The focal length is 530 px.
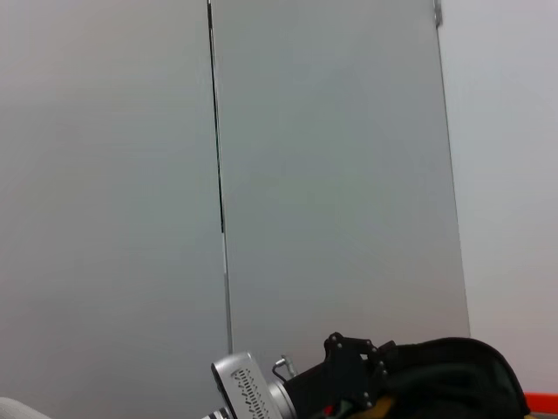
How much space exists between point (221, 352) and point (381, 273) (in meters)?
0.297

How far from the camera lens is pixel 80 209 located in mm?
783

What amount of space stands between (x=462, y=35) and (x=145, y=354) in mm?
729

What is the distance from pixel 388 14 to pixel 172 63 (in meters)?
0.390

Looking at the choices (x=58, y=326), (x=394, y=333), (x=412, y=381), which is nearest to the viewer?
(x=412, y=381)

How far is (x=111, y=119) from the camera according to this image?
80.7 centimetres

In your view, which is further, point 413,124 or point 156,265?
point 413,124

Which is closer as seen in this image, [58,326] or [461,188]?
[58,326]

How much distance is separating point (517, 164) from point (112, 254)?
62.7cm

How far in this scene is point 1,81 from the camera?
0.771 m

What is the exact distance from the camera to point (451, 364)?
1.870ft

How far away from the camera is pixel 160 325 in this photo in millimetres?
798

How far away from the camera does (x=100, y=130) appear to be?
0.801 metres

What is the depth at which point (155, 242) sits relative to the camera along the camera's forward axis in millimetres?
808

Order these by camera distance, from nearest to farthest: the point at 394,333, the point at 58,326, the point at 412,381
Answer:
the point at 412,381, the point at 58,326, the point at 394,333

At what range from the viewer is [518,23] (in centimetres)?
78.9

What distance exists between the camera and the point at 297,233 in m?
0.868

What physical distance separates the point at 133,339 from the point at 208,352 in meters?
0.113

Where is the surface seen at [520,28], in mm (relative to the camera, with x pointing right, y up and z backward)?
(347, 269, -787)

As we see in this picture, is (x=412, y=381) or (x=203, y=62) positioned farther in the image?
(x=203, y=62)

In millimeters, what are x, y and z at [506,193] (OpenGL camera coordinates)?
(349, 28, -840)

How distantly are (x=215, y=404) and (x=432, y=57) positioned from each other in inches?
27.37

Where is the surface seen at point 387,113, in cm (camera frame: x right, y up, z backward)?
(18.0, 17.1, -92.6)
